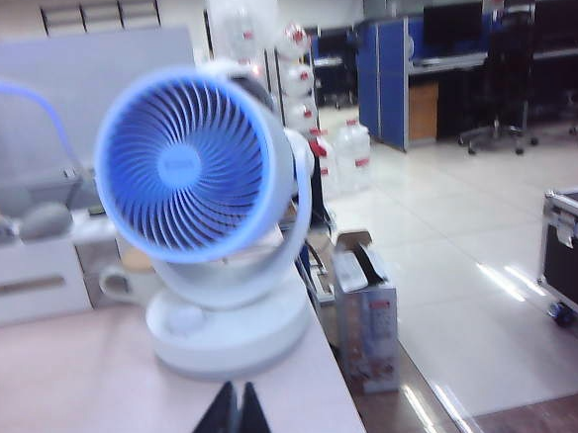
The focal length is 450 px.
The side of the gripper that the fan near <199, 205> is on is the left.
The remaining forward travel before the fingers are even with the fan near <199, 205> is 12.9 inches.
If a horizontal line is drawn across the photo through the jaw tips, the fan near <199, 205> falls above it.
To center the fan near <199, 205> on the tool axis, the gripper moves 3.1 inches left and 5.9 inches down.
